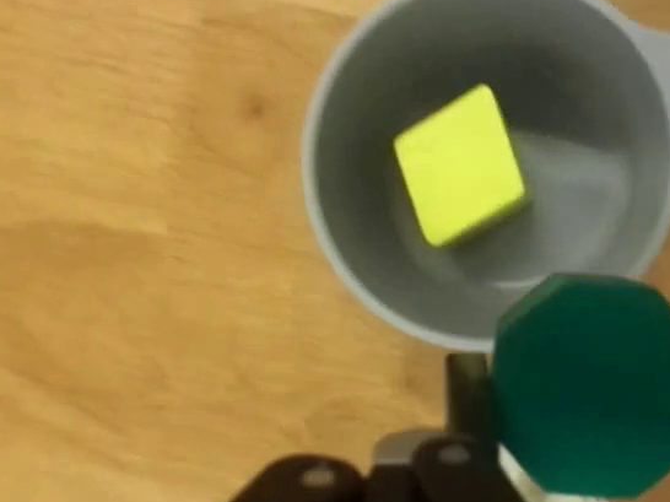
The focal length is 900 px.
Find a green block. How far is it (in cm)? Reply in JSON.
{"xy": [601, 393], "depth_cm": 15.5}
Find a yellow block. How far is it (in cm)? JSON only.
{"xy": [458, 166], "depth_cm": 22.5}
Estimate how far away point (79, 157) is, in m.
0.285
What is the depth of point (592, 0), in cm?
19.8
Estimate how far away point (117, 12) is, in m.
0.280
